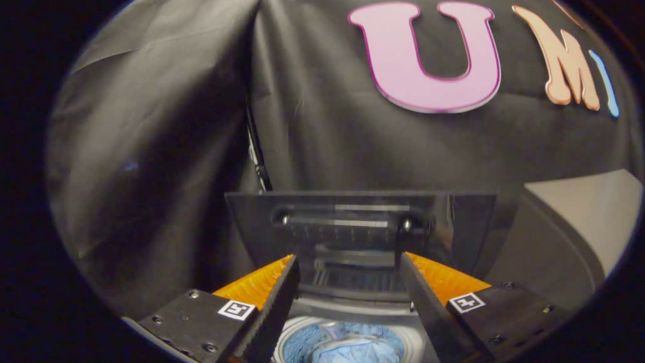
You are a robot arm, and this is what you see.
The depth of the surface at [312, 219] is 23.0 cm.
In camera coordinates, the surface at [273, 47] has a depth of 35.4 cm.
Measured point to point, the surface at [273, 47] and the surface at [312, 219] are 41.8 cm apart.
